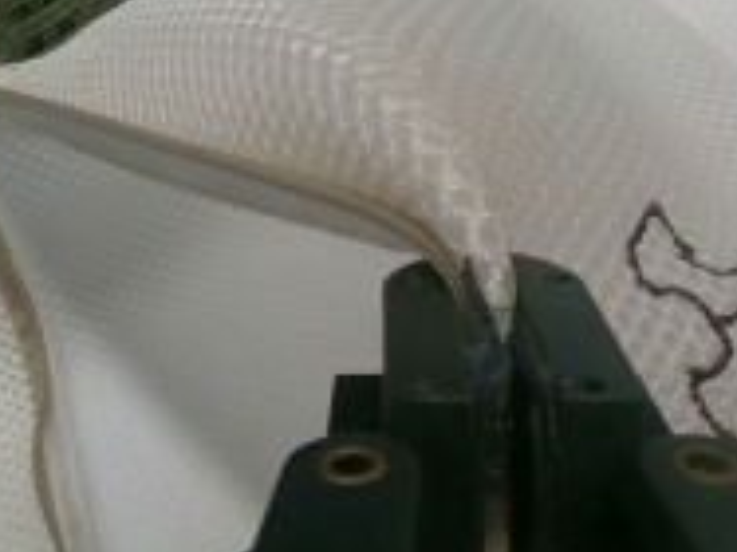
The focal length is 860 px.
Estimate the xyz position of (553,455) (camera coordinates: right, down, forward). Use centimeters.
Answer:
(1.8, 1.7, 8.1)

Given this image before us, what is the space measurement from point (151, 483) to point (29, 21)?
167 millimetres

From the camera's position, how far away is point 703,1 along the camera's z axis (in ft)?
0.927

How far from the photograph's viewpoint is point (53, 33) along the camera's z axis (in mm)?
305

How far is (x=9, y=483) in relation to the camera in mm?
231

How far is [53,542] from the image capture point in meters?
0.223

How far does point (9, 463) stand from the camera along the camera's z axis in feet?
0.765

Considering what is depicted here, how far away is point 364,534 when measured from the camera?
65 millimetres

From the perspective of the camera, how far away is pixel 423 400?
8.2cm

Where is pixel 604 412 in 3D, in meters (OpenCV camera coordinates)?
(0.023, 0.013, 0.081)

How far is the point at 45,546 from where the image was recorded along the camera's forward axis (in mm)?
223
